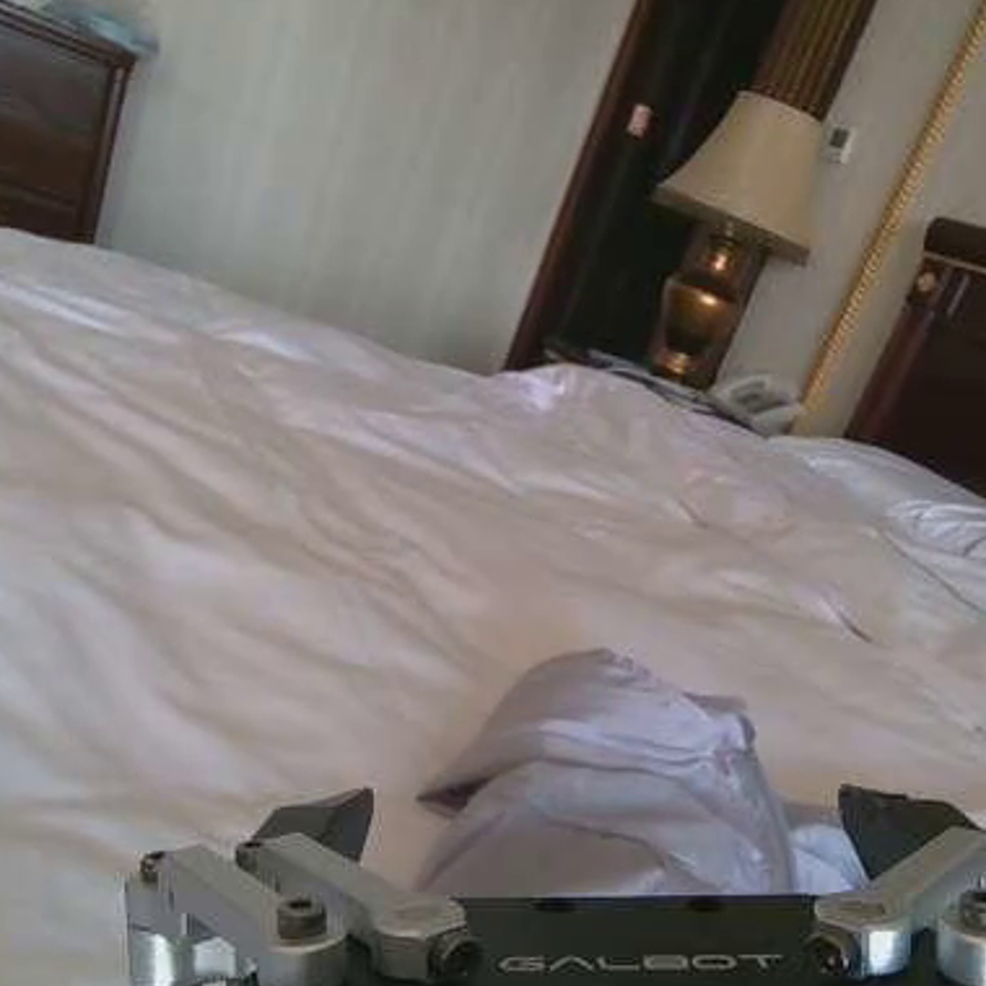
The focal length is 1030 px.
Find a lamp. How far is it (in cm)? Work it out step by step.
Pixel: (748, 182)
Opposite edges: (663, 302), (818, 121)
Span in the image = sqrt((818 - 663)^2 + (302 - 121)^2) = 238 px
True span: about 57.6 cm
Distance = focal length * true span / span in the image = 1030 * 57.6 / 238 = 249.3 cm
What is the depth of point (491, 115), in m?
3.559
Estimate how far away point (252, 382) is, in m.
1.128
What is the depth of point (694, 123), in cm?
368.1
